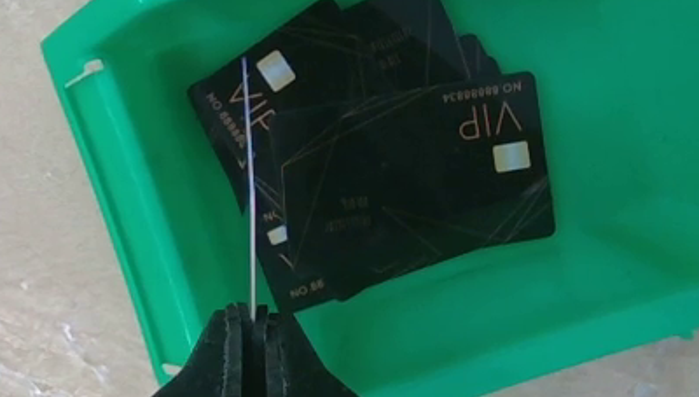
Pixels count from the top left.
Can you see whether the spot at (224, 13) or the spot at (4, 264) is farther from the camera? The spot at (4, 264)
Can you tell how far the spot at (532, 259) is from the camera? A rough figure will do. 25 cm
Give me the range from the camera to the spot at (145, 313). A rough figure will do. 22 cm
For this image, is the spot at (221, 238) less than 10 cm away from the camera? No
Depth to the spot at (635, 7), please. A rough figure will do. 23 cm
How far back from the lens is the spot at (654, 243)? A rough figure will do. 22 cm
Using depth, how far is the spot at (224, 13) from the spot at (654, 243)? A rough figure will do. 14 cm
